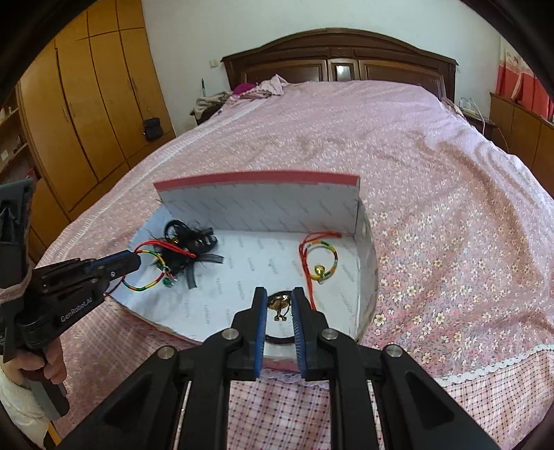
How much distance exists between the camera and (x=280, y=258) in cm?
23.6

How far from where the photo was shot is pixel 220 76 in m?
1.541

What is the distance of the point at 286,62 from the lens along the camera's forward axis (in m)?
1.295

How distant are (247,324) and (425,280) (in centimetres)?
18.7

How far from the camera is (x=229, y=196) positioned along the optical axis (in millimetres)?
249

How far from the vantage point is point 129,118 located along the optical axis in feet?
4.744

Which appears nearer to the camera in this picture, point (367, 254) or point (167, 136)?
point (367, 254)

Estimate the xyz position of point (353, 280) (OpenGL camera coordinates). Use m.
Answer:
(0.075, -0.040, -0.199)

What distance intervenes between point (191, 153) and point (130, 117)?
1.717 meters

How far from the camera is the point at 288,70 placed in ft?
4.333

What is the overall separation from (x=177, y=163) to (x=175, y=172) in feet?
0.287

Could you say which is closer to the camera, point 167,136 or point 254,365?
point 254,365

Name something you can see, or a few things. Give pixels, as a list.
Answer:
- gold earring (279, 303)

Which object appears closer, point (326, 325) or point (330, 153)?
point (326, 325)

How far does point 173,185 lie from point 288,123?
559 millimetres

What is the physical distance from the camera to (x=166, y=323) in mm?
195

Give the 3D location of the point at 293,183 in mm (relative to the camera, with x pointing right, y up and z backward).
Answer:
(16, 57, -211)

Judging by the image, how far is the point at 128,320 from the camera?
7.93 inches
